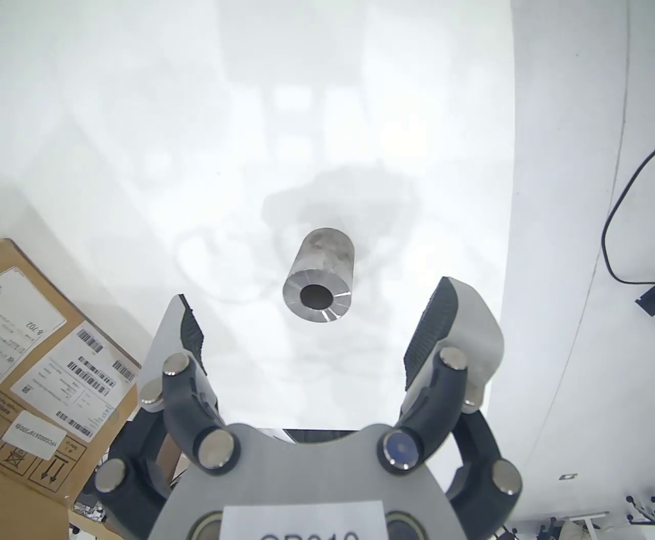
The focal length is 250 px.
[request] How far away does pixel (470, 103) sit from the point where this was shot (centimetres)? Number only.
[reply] 11.2
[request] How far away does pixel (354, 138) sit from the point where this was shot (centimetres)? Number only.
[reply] 12.9
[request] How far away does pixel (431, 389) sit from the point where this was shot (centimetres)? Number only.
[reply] 6.7
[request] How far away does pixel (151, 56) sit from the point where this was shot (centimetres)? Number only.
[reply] 12.0
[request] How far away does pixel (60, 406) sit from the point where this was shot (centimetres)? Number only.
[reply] 22.5
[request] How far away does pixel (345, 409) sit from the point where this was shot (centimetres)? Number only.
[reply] 29.3
